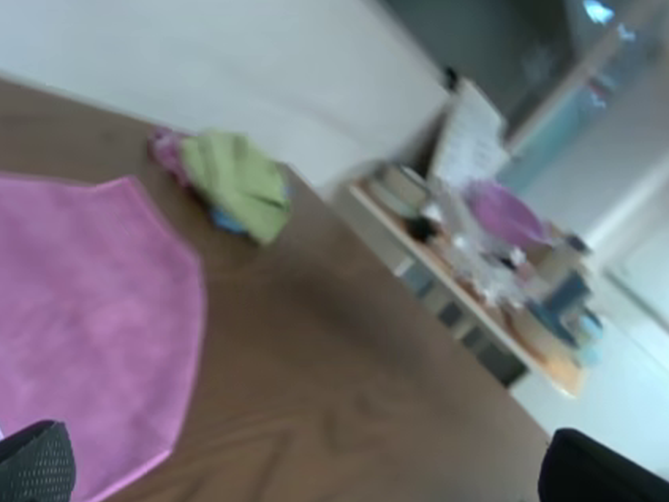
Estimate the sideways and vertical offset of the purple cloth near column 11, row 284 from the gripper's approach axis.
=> left 208 millimeters; down 98 millimeters
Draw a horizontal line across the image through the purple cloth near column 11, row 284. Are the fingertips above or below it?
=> below
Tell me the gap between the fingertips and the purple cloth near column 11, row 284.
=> approx. 341 millimeters
